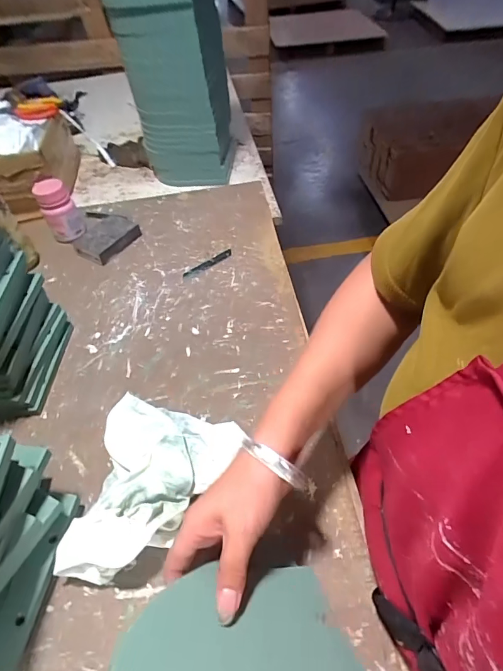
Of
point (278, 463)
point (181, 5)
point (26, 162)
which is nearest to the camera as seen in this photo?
point (278, 463)

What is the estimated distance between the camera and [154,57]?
70.0 cm

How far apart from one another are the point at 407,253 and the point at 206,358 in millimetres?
315

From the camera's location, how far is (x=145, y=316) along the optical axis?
0.599 meters

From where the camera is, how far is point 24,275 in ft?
1.666

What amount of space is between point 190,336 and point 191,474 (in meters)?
0.216

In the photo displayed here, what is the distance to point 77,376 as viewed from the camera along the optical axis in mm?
537

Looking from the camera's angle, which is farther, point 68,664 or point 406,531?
point 68,664

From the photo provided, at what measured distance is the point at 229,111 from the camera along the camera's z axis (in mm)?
883

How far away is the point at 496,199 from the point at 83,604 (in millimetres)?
452

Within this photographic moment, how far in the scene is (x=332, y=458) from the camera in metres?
0.435

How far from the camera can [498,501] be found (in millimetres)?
182

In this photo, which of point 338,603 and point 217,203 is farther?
point 217,203

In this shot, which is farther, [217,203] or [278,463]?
[217,203]

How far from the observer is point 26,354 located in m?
0.492

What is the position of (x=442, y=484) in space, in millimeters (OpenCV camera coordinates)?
(100, 78, 208)

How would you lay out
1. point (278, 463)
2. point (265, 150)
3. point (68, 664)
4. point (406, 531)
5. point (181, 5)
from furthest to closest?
point (265, 150) → point (181, 5) → point (68, 664) → point (278, 463) → point (406, 531)

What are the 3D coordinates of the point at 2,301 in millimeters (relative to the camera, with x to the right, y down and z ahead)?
(-289, -39, 459)

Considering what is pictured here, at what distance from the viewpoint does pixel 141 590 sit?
36.6 cm

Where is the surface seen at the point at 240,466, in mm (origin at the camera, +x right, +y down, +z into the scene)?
(-9, 102, 308)

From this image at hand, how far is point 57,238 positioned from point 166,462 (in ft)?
1.776

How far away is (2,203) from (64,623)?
0.582 meters

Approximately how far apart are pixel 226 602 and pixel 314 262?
1.731m
